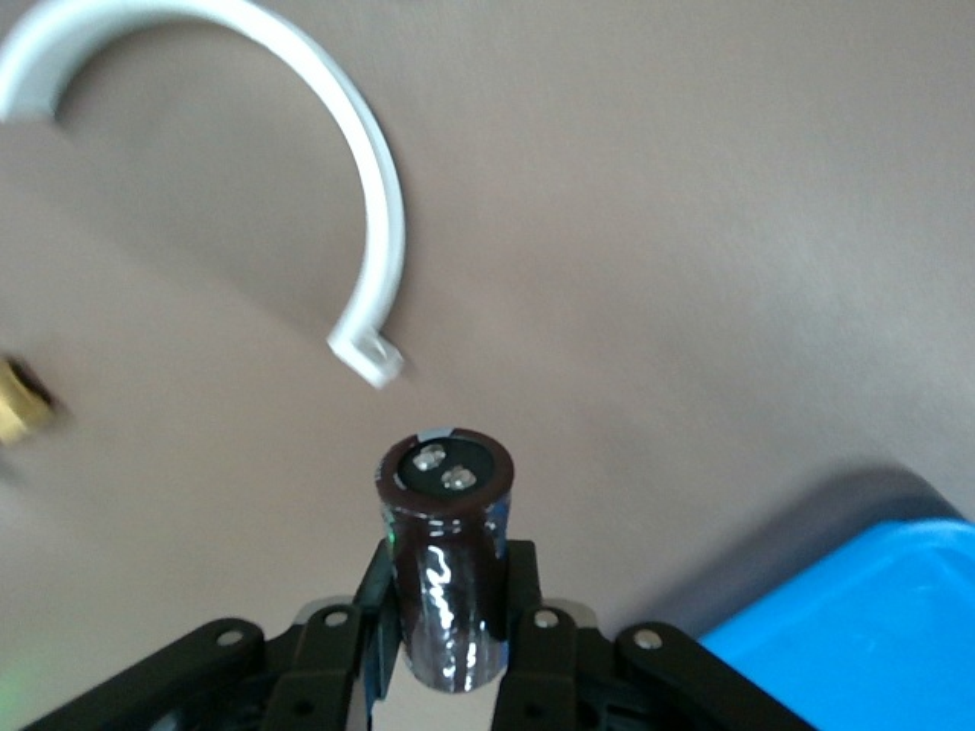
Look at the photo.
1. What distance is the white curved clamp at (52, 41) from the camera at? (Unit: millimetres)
212 millimetres.
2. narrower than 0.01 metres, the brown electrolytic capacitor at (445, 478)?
No.
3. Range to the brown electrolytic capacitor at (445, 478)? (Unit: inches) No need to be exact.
5 inches.
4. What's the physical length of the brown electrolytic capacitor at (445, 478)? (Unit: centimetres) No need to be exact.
6 centimetres.
